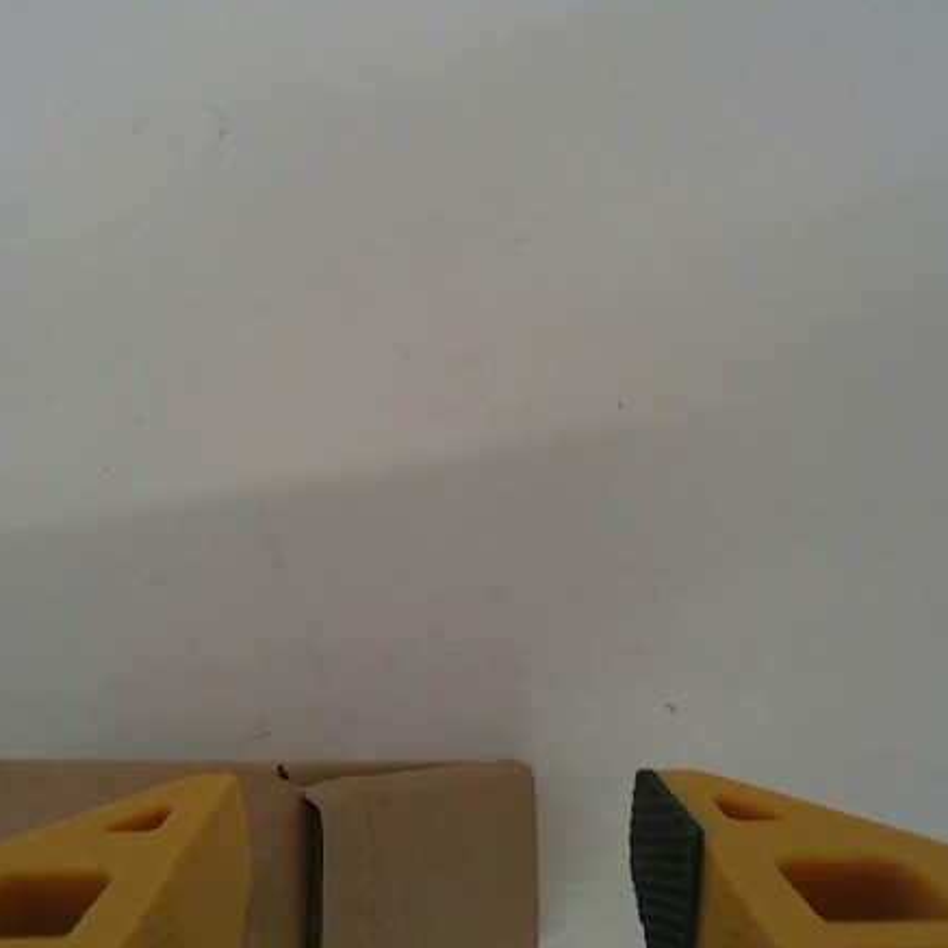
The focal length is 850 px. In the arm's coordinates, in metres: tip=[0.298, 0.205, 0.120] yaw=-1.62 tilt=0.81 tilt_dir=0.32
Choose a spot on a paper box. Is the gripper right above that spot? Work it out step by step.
Paper box: at (413, 879)
Where the gripper would land: (621, 785)
Offset right in the picture ≈ -0.022 m
Offset up in the picture ≈ -0.012 m
Picture right, in the arm's axes = (cos(yaw), sin(yaw)) = (cos(-1.62), sin(-1.62)) = (-0.049, -0.999)
Picture up, in the arm's axes = (-sin(yaw), cos(yaw)) = (0.999, -0.049)
Move = offset right × picture right + offset up × picture up = -0.022 × (-0.049, -0.999) + (-0.012) × (0.999, -0.049) = (-0.011, 0.023) m
New position = tip + move = (0.298, 0.205) + (-0.011, 0.023) = (0.287, 0.228) m
Length of the move = √((-0.011)² + 0.023²) = 0.025 m
Lined up (within 0.02 m)? 0.025 ≥ 0.02, so no
